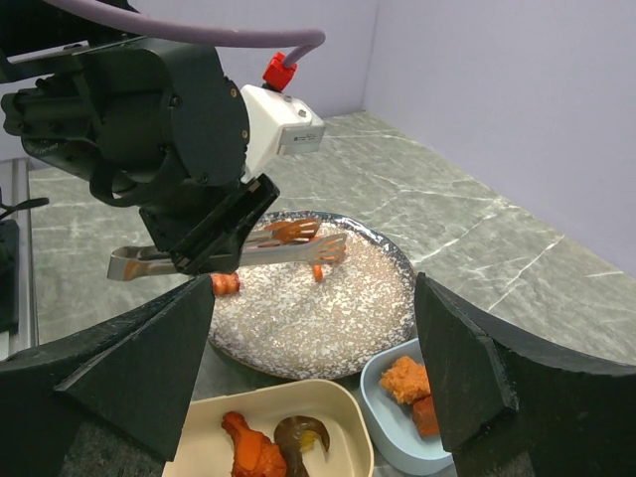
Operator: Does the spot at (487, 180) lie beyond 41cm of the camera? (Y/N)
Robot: Y
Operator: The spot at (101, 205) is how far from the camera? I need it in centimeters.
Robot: 58.8
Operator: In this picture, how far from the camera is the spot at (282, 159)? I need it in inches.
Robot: 29.0
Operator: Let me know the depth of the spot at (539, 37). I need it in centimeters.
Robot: 57.6
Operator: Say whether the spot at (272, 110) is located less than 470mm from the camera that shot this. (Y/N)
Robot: Y
